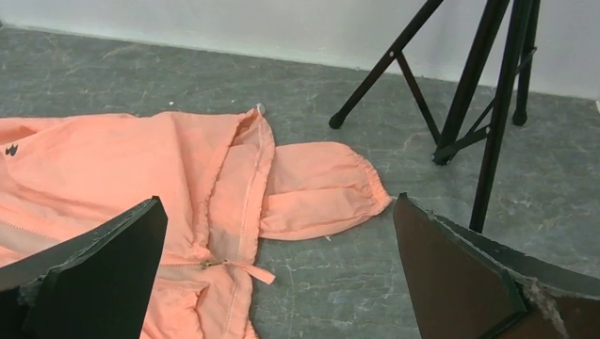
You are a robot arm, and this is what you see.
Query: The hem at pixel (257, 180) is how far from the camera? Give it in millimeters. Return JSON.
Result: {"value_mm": 495}
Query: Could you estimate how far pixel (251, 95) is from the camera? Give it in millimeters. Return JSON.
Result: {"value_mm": 641}
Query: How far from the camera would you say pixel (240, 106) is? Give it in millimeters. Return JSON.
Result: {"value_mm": 624}
